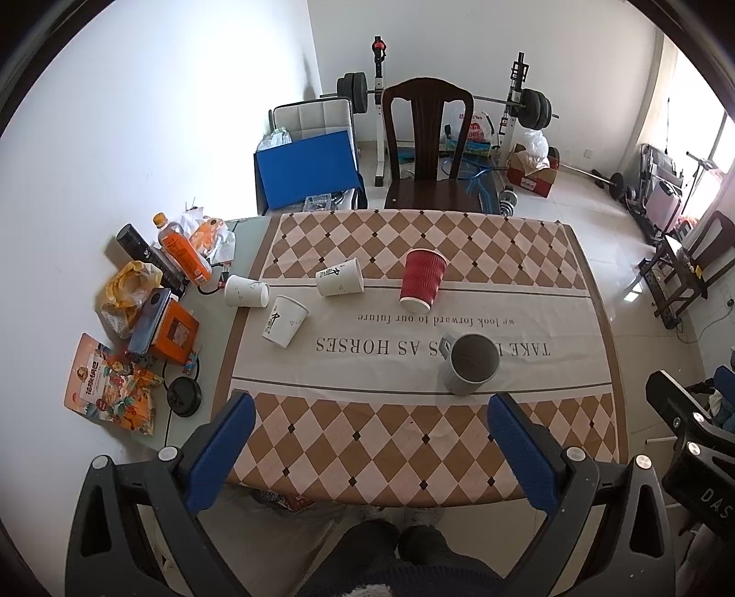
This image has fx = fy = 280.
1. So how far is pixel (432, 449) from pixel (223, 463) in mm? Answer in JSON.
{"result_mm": 432}
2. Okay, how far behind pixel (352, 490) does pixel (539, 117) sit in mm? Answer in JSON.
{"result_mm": 933}
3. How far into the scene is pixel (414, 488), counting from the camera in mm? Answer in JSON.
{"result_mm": 404}
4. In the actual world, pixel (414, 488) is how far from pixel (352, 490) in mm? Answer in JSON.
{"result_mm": 105}
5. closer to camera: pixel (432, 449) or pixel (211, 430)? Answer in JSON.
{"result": "pixel (211, 430)"}
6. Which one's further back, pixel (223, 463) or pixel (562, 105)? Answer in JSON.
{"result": "pixel (562, 105)"}
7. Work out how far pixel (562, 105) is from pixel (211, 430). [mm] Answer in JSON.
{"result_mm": 2858}
